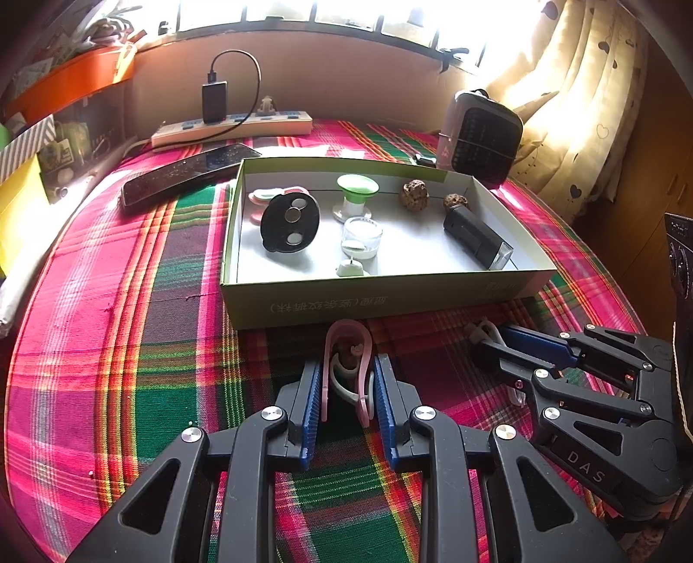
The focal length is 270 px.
camera depth of point (363,365) (mm): 115
range point (439,225) to point (554,338) (mm): 148
farther one between point (386,318) and point (439,225): point (439,225)
